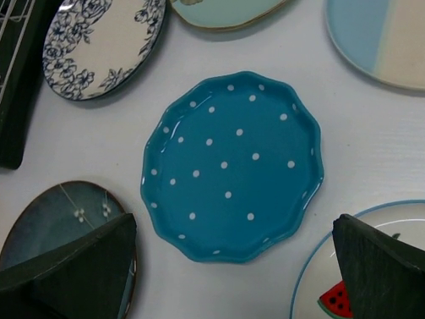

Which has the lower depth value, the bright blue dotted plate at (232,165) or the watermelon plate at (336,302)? the watermelon plate
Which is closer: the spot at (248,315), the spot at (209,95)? the spot at (248,315)
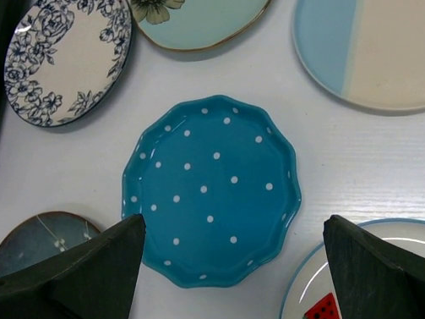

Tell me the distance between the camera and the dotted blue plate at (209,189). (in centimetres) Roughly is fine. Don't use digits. thirty-five centimetres
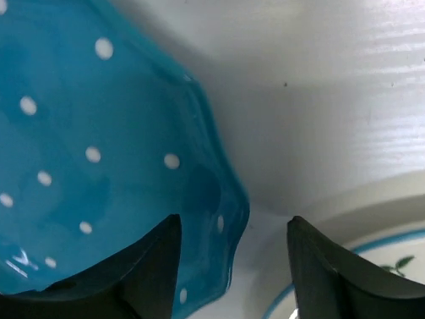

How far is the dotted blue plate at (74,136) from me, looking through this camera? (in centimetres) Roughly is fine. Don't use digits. sixteen centimetres
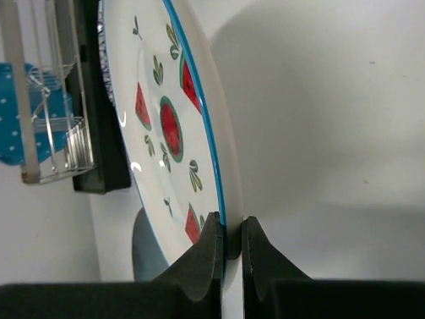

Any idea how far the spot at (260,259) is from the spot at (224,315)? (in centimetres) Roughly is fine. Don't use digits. twenty-seven centimetres
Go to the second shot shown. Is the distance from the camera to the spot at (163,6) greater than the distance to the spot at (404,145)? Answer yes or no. yes
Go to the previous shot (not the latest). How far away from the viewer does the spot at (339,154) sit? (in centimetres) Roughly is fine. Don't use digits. thirteen centimetres
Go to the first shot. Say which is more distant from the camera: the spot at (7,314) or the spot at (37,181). the spot at (37,181)
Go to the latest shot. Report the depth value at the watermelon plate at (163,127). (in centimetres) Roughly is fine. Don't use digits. twenty-two centimetres
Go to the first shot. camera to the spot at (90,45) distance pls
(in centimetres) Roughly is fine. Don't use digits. fifty centimetres
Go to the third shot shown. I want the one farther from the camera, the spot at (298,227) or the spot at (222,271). the spot at (222,271)
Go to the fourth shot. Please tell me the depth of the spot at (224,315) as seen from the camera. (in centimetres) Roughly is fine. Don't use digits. thirty-three centimetres
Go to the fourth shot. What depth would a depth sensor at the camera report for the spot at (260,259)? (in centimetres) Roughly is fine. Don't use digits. nine centimetres
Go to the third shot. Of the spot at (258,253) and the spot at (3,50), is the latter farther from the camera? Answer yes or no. no
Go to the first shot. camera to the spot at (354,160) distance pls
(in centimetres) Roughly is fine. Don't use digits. thirty centimetres
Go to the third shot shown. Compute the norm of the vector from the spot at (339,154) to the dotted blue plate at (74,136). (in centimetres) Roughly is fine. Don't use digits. twelve centimetres
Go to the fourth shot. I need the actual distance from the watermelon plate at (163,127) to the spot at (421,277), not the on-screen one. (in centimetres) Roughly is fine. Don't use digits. seventeen centimetres
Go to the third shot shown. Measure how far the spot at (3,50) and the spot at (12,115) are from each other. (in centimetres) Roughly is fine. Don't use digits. three centimetres
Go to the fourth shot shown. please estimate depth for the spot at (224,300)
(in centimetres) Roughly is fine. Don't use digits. thirty-two centimetres
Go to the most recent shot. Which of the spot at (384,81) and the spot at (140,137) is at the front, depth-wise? the spot at (384,81)
